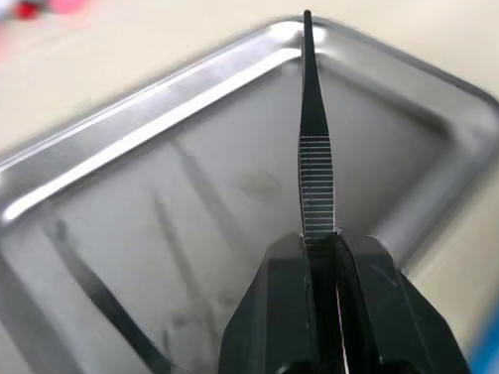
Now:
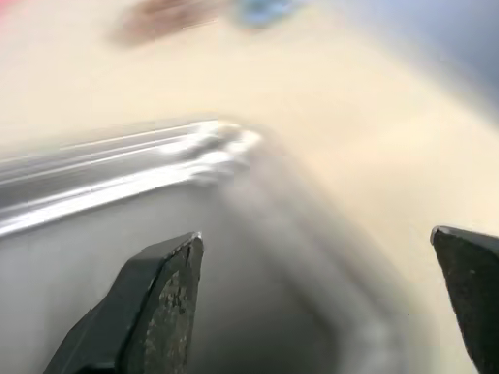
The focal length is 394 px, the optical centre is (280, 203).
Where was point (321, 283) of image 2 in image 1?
[415, 104]
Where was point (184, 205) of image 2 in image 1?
[283, 80]
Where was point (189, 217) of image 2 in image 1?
[291, 87]
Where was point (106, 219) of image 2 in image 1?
[230, 101]
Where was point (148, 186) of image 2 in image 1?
[252, 69]
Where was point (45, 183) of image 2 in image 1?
[176, 87]
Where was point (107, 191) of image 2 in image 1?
[225, 79]
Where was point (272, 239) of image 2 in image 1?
[363, 85]
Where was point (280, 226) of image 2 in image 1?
[366, 74]
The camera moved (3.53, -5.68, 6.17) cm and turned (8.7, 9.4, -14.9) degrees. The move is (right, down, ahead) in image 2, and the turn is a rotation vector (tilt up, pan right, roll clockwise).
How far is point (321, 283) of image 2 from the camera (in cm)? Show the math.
Same point in image 1: (415, 104)
Lens distortion: small
Corrected for the turn = (415, 104) rotated by (-8.7, -9.4, 14.9) degrees = (357, 195)
Shift in y = 195 - 283 = -88 px
Pixels from centre = 195 - 203 = -8 px
Depth = (focal length * move down - pixels from centre * move ahead) / shift = (394 * (-5.68) - (-8) * 6.17) / (-88) = (-2237.92 - (-49.36)) / (-88) = -2188.56 / (-88) = 24.9 cm
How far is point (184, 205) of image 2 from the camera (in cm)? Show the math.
Same point in image 1: (283, 80)
Lens distortion: small
Corrected for the turn = (283, 80) rotated by (-8.7, -9.4, 14.9) degrees = (243, 139)
Shift in y = 139 - 205 = -66 px
Pixels from centre = 139 - 203 = -64 px
Depth = (focal length * move down - pixels from centre * move ahead) / shift = (394 * (-5.68) - (-64) * 6.17) / (-66) = (-2237.92 - (-394.88)) / (-66) = -1843.04 / (-66) = 27.9 cm
